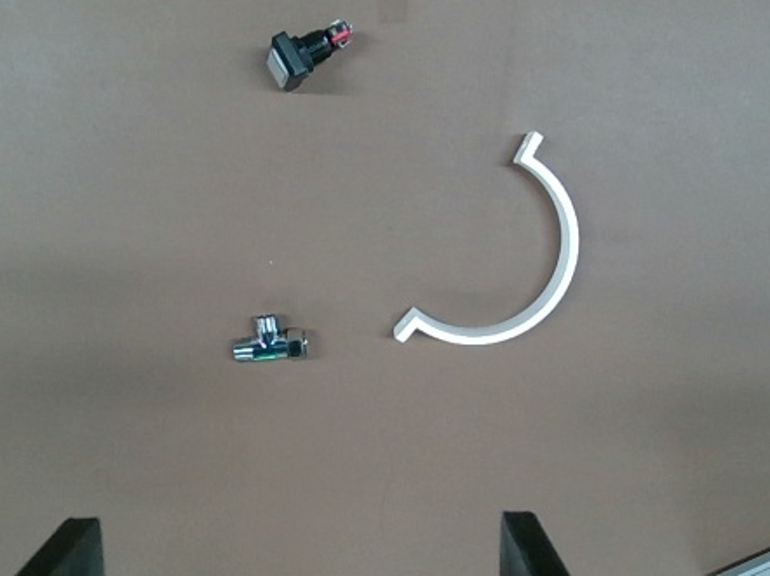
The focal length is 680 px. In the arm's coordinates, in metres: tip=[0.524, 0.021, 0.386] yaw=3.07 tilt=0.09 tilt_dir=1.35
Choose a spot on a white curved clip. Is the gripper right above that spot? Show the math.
White curved clip: at (528, 319)
Where the gripper would land: (340, 267)
Error right in the image ≈ 0.149 m
Error up in the image ≈ -0.040 m
Image right, in the arm's axes = (cos(yaw), sin(yaw)) = (cos(3.07), sin(3.07)) = (-0.997, 0.072)
Image up, in the arm's axes = (-sin(yaw), cos(yaw)) = (-0.072, -0.997)
Move = error right × image right + error up × image up = 0.149 × (-0.997, 0.072) + (-0.040) × (-0.072, -0.997) = (-0.146, 0.051) m
New position = tip + move = (0.524, 0.021) + (-0.146, 0.051) = (0.378, 0.072) m
Length of the move = √((-0.146)² + 0.051²) = 0.155 m
Lined up (within 0.02 m)? 0.155 ≥ 0.02, so no
